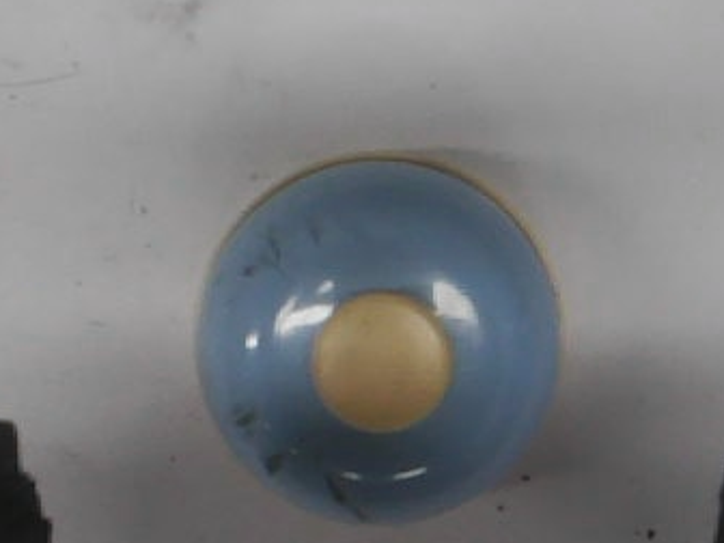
Prompt: What distance separates the point at (220,80) from the camera?
Response: 19.1cm.

Prompt: How far away does the point at (272,339) sit from the point where this was shot?
Response: 15.4cm.

Prompt: How do the point at (255,404) and the point at (412,24) compare, which is closer to the camera?
Response: The point at (255,404).

Prompt: Determine whether the point at (283,509) or the point at (395,335) is closer to the camera.
Response: The point at (395,335).

